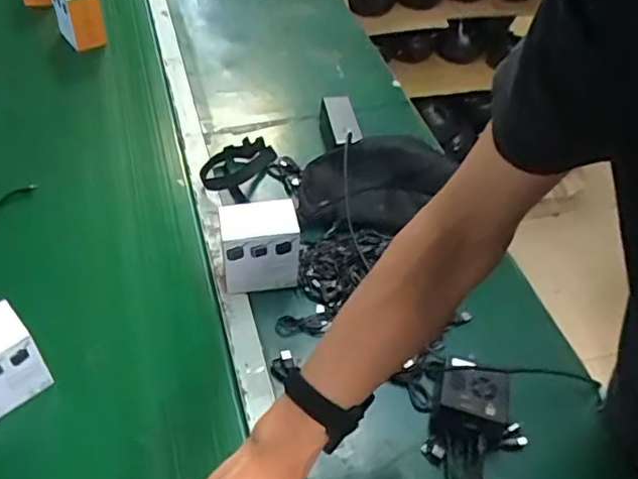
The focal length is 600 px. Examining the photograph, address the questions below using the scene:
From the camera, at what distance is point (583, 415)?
757mm

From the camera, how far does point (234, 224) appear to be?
754 millimetres

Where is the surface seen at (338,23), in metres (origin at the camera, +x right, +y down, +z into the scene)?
(0.043, -0.508, 1.426)

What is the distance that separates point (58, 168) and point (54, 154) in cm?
3.9

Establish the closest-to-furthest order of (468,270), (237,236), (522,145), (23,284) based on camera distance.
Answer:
1. (522,145)
2. (468,270)
3. (237,236)
4. (23,284)

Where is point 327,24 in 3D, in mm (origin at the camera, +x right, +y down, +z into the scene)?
(16, -497, 1399)

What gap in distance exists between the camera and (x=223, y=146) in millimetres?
1004

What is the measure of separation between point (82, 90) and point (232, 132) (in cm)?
48.6

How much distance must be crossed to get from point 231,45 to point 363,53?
0.28 m

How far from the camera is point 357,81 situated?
48.06 inches

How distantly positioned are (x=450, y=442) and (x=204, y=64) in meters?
0.84

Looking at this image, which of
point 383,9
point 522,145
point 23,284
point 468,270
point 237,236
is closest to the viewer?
point 522,145

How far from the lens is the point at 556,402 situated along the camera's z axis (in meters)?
0.76

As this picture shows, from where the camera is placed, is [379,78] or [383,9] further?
[383,9]

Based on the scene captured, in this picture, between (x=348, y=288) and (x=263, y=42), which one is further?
(x=263, y=42)

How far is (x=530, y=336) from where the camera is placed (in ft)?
2.52

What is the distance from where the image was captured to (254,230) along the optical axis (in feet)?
2.46

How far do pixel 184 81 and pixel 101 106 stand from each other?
0.28 meters

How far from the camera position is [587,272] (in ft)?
5.51

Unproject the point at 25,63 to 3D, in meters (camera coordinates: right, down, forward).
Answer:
(-0.616, -0.371, 1.204)

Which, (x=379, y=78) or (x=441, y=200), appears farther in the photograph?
(x=379, y=78)

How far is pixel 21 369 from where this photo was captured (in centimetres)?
65.0

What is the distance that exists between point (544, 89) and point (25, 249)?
2.444 feet
